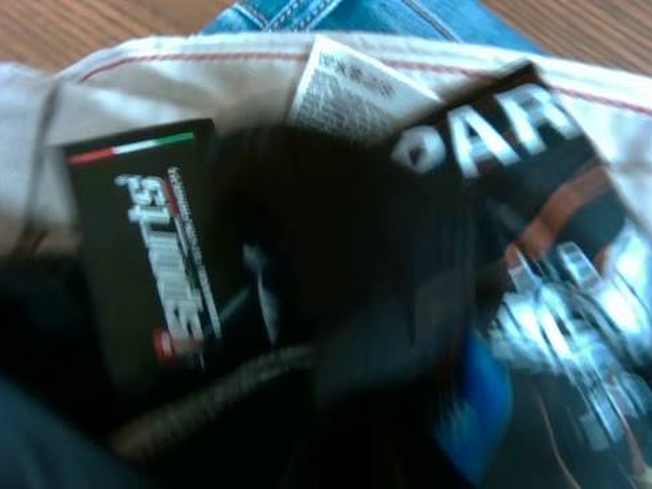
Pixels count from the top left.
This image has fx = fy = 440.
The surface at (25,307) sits 9 cm from the camera.
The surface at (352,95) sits 10 cm from the camera.
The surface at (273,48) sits 11 cm from the camera.
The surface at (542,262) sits 9 cm from the camera.
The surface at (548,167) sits 9 cm from the camera.
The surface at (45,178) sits 11 cm from the camera.
